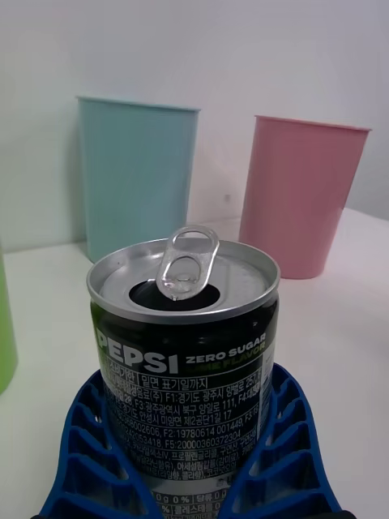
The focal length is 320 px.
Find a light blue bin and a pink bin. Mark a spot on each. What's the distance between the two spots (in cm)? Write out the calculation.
Light blue bin: pixel (137, 172), depth ≈ 39.5 cm
Pink bin: pixel (297, 188), depth ≈ 43.8 cm
Offset in the image plane ≈ 21.4 cm
Depth offset = 43.8 - 39.5 = 4.3 cm
Straight-line distance = √(offset in the image plane² + depth offset²) = √(21.4² + 4.3²) = 21.8 cm
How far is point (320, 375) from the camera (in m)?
0.313
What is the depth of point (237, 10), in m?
0.531
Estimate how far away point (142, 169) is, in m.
0.394
